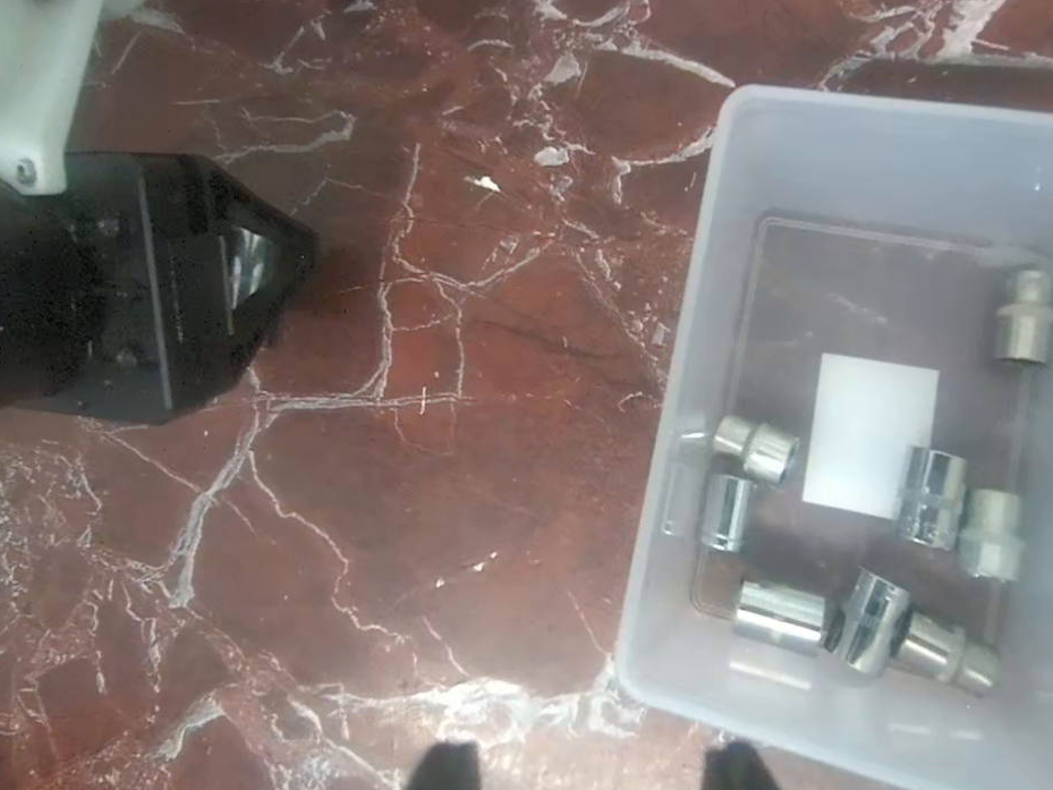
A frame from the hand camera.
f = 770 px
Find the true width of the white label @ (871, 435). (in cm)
3.4 cm

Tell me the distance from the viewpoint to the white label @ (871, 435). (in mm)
243 mm

